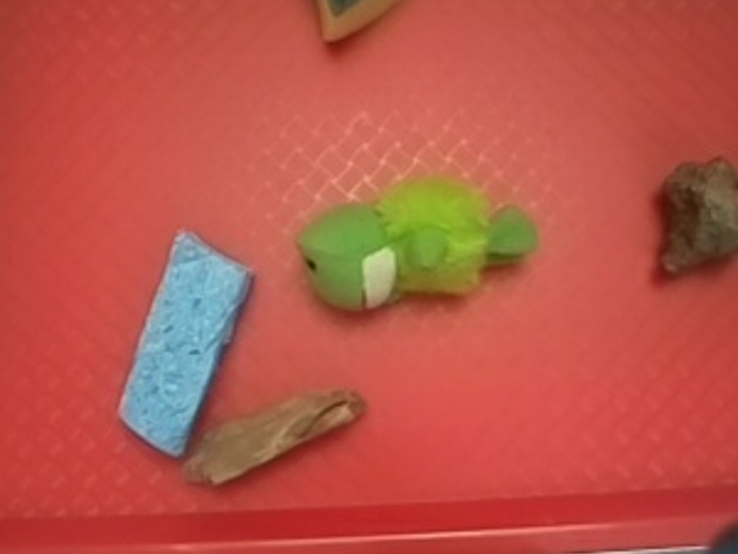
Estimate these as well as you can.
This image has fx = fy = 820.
<question>I need to know: is the point at (321, 397) over 100 mm from the camera? Answer yes or no.</question>
<answer>Yes.</answer>
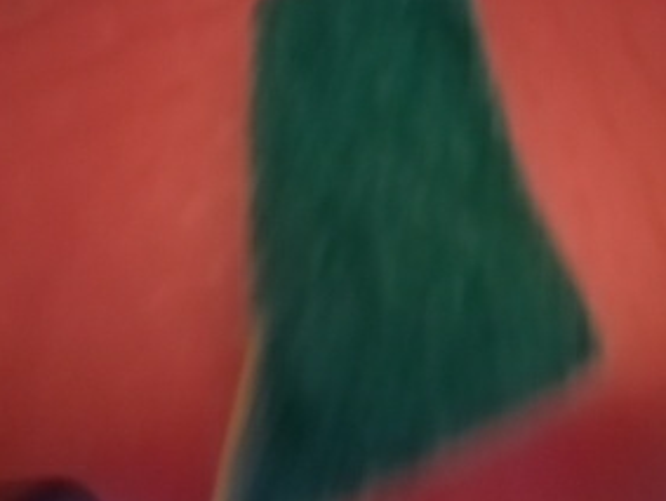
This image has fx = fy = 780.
<question>I need to know: is the point at (448, 137) over 180 mm from the camera? Answer yes or no.</question>
<answer>No.</answer>
